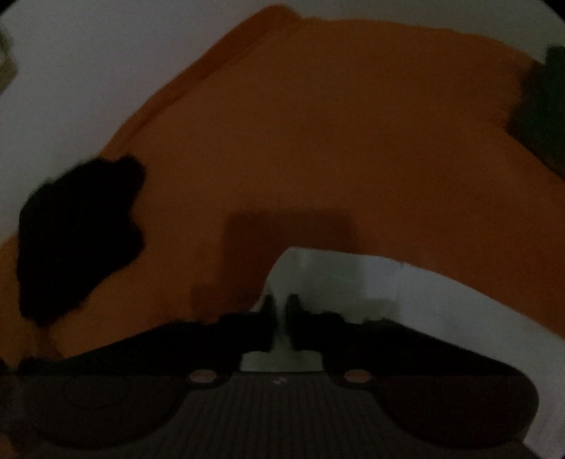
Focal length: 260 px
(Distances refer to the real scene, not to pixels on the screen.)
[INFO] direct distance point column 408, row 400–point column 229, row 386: 0.040 meters.
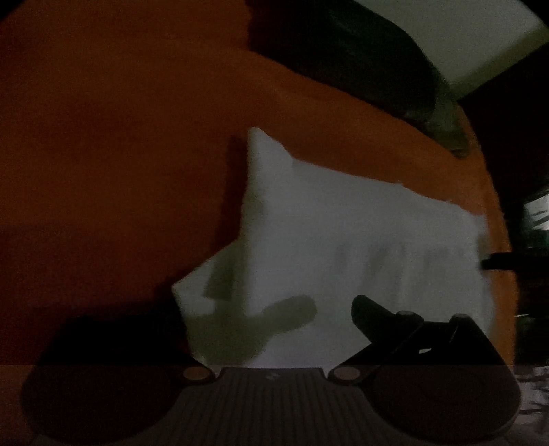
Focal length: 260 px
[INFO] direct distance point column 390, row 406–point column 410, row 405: 0.005 meters.
